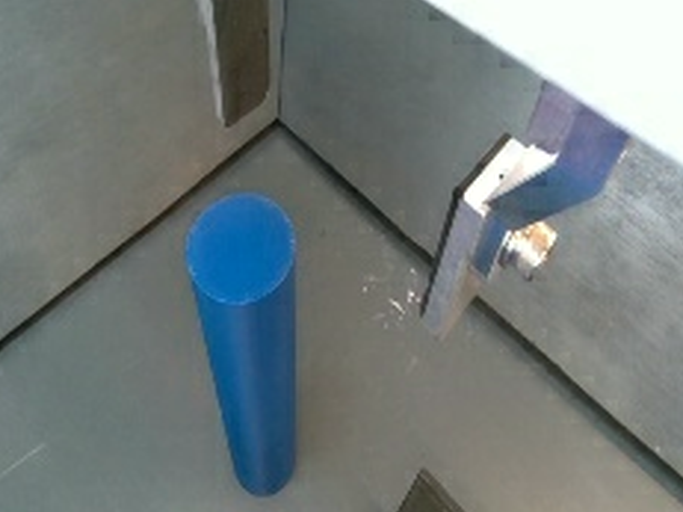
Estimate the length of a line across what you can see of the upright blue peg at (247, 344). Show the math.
Real size ~ 3.6 cm
Edge pixels: (208, 344), (294, 344)
Size in pixels = 294 - 208 = 86 px
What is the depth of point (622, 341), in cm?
29.0
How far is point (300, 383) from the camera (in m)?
0.31
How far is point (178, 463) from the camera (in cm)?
28.8
